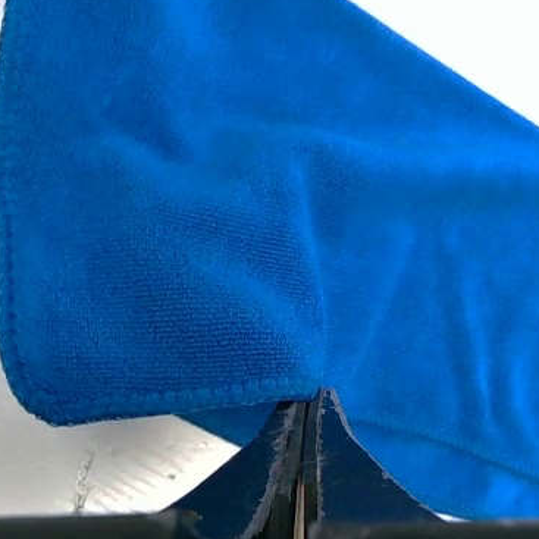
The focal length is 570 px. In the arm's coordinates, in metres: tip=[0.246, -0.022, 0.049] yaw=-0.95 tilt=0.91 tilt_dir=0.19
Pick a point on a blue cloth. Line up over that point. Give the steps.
Blue cloth: at (228, 201)
Going straight down, the gripper lands at: (258, 373)
Error right in the picture ≈ -0.015 m
Error up in the picture ≈ 0.051 m
Picture right, in the arm's axes = (cos(yaw), sin(yaw)) = (cos(-0.95), sin(-0.95)) = (0.582, -0.813)
Picture up, in the arm's axes = (-sin(yaw), cos(yaw)) = (0.813, 0.582)
Move = error right × picture right + error up × picture up = -0.015 × (0.582, -0.813) + 0.051 × (0.813, 0.582) = (0.033, 0.042) m
Goal = tip + move = (0.246, -0.022) + (0.033, 0.042) = (0.279, 0.020) m
Distance to move = √(0.033² + 0.042²) = 0.053 m
Already lined up (within 0.02 m)? 0.053 ≥ 0.02, so no
